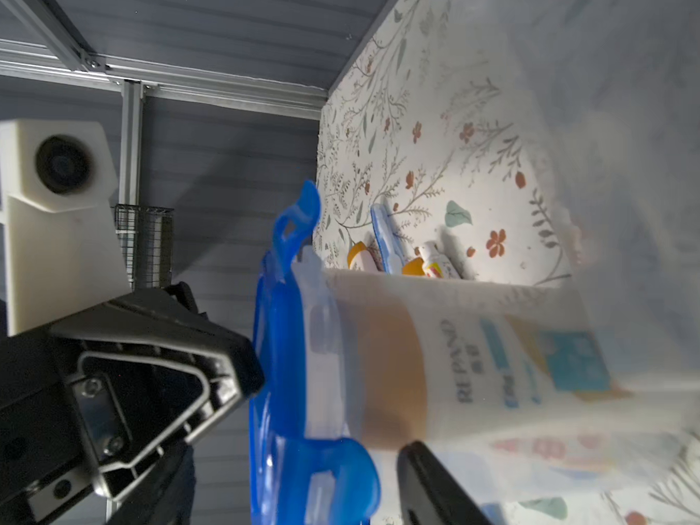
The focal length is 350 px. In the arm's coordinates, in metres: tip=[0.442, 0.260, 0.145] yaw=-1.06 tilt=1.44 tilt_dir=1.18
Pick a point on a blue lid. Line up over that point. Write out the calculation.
Blue lid: pixel (314, 480)
Going straight down, the gripper lands at: (504, 459)
Offset right in the picture ≈ 0.008 m, after correcting for the viewing angle (in raw pixels, the point is left of the landing spot)
Offset up in the picture ≈ -0.004 m
Picture right, in the arm's axes = (cos(yaw), sin(yaw)) = (cos(-1.06), sin(-1.06)) = (0.489, -0.872)
Picture up, in the arm's axes = (-sin(yaw), cos(yaw)) = (0.872, 0.489)
Move = offset right * picture right + offset up * picture up = 0.008 * (0.489, -0.872) + (-0.004) * (0.872, 0.489) = (0.000, -0.009) m
New position = tip + move = (0.442, 0.260) + (0.000, -0.009) = (0.442, 0.251) m
Length of the move = sqrt(0.000^2 + (-0.009)^2) = 0.009 m
Lined up before moving (within 0.02 m)? 0.009 < 0.02, so yes
